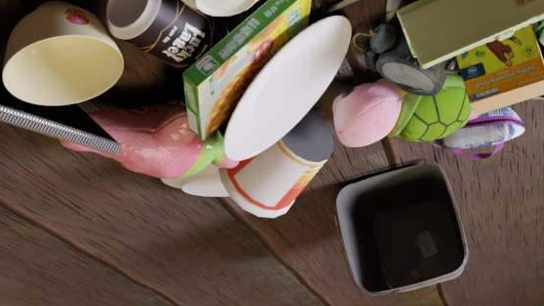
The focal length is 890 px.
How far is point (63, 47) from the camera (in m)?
0.867
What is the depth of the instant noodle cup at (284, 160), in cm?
121.7
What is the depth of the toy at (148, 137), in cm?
110.9
